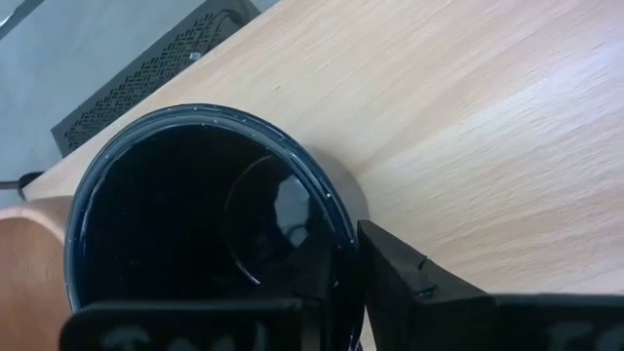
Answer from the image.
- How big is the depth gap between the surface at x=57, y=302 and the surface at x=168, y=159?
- 6.2 cm
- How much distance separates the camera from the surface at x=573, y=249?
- 14.6 cm
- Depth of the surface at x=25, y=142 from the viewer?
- 133.8 cm
